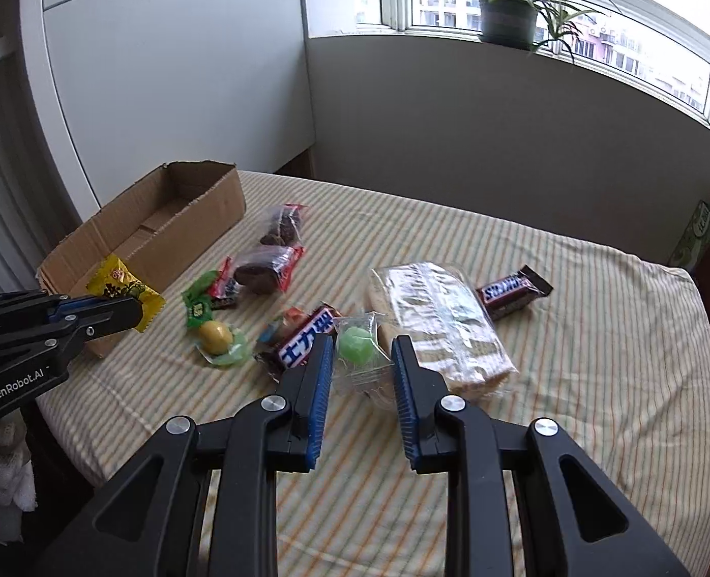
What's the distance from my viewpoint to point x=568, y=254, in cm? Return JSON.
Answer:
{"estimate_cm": 26.2}
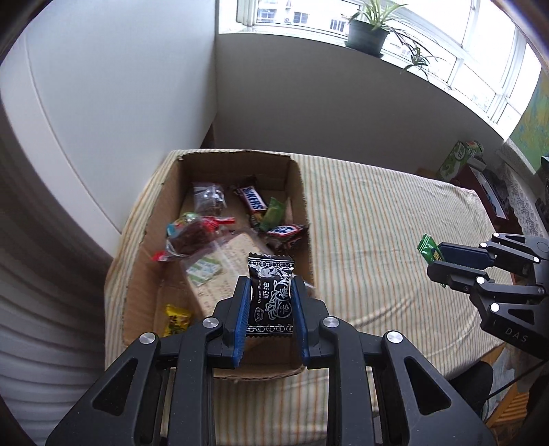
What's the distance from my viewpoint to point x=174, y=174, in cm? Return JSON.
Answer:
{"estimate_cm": 24.5}
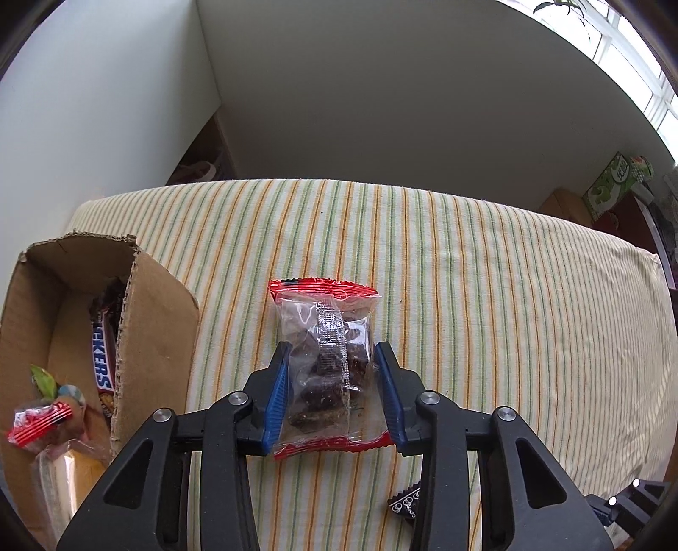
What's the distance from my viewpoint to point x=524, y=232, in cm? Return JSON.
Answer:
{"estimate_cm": 15.1}
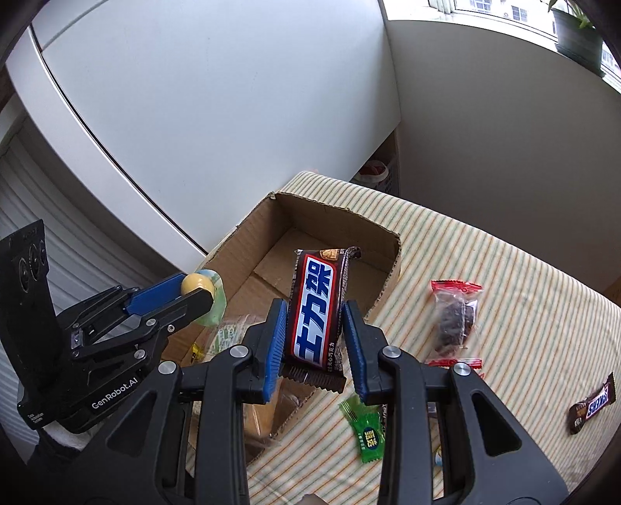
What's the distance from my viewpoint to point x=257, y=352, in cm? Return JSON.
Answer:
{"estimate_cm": 7.6}
